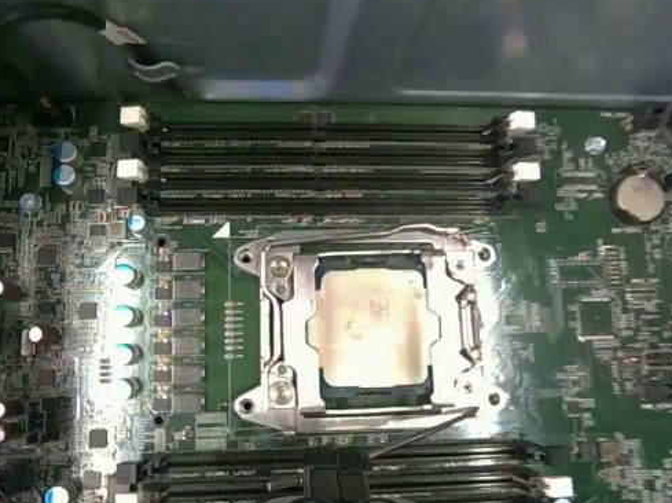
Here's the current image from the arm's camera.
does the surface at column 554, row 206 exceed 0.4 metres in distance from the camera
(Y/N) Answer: N
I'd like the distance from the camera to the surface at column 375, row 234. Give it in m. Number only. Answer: 0.216
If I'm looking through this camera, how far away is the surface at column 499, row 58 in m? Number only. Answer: 0.201
